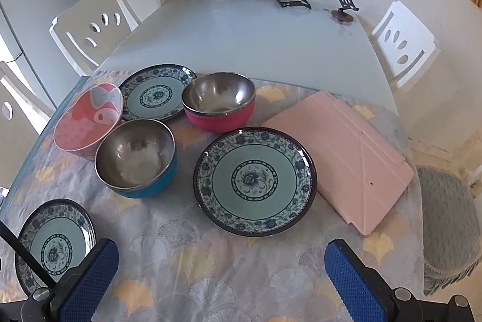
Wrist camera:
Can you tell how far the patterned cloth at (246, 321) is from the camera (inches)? 10.1 in from the camera.
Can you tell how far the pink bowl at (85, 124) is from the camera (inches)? 16.2 in from the camera.
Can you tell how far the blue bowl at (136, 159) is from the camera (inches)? 13.9 in from the camera.
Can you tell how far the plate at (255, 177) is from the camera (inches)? 14.0 in from the camera.
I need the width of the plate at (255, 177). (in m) Somewhere near 0.175 m.
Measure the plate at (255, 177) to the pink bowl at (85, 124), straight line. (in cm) I get 32.9 cm.
